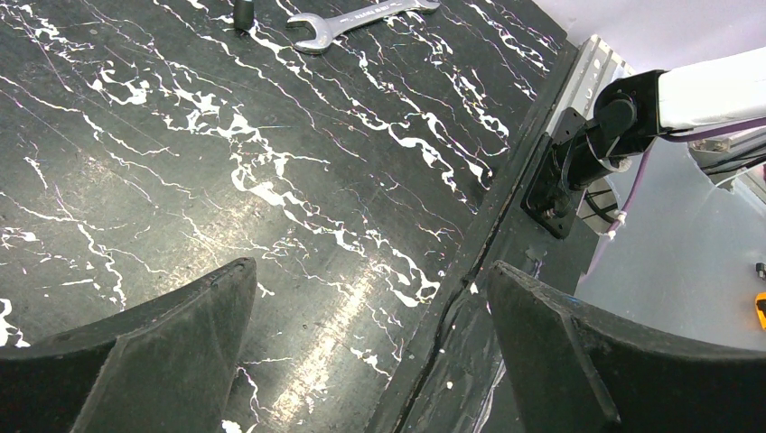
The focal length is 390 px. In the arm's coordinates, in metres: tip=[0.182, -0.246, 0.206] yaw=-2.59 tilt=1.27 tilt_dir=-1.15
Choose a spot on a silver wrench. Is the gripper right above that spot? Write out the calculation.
Silver wrench: pixel (331, 27)
Spot straight below the gripper: (278, 321)
Offset right in the image ≈ 0.025 m
Offset up in the image ≈ 0.311 m
Image right, in the arm's axes = (cos(yaw), sin(yaw)) = (cos(-2.59), sin(-2.59)) = (-0.852, -0.524)
Image up, in the arm's axes = (-sin(yaw), cos(yaw)) = (0.524, -0.852)
Move = offset right × image right + offset up × image up = 0.025 × (-0.852, -0.524) + 0.311 × (0.524, -0.852) = (0.142, -0.278) m
New position = tip + move = (0.182, -0.246) + (0.142, -0.278) = (0.324, -0.524) m
Length of the move = √(0.142² + (-0.278)²) = 0.312 m
Lined up (within 0.02 m)? 0.312 ≥ 0.02, so no
